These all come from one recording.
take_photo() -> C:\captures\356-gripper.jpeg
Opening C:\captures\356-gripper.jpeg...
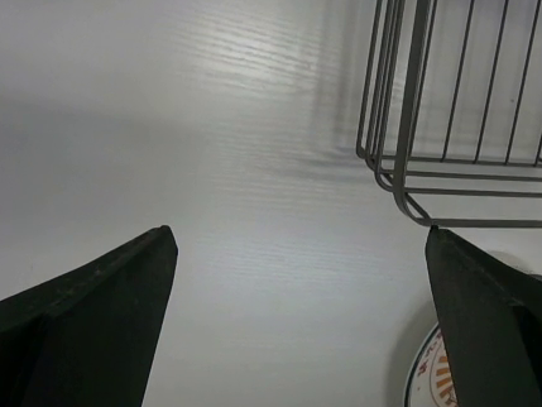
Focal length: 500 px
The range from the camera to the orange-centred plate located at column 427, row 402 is 18 inches.
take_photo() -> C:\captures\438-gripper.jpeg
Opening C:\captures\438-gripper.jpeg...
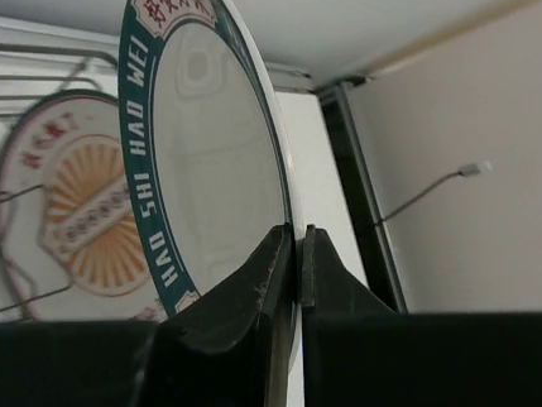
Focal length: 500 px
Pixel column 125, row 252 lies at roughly 16 inches from the camera.
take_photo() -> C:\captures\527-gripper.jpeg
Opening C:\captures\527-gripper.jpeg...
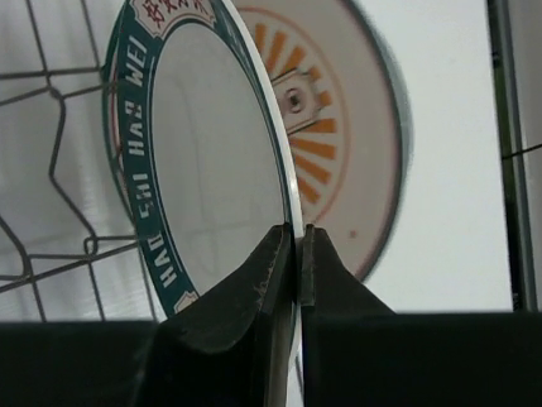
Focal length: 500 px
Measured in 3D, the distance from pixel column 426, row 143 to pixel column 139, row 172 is 15 inches.
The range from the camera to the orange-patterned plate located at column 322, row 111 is 9 inches.
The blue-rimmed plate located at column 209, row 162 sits 8 inches from the camera.
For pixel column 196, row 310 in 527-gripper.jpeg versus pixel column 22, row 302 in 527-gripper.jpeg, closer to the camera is pixel column 196, row 310 in 527-gripper.jpeg.
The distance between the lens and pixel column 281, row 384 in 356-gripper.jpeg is 16 inches.
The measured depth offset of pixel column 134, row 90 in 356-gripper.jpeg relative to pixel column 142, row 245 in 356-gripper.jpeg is 7 inches.
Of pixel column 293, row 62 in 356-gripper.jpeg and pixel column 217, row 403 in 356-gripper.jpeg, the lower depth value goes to pixel column 293, row 62 in 356-gripper.jpeg.
